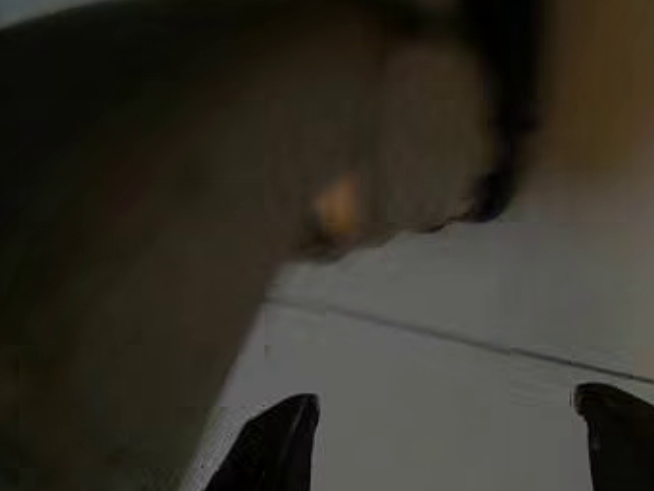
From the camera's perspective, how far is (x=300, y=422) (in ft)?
0.321

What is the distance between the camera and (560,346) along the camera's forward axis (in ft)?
2.018

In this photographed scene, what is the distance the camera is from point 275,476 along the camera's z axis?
85mm

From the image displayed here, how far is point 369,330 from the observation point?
0.658 m

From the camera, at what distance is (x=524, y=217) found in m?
0.600

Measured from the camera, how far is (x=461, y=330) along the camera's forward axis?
63.4cm

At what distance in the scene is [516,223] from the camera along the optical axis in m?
0.603

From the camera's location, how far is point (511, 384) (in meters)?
0.631

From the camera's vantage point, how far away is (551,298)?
24.00 inches
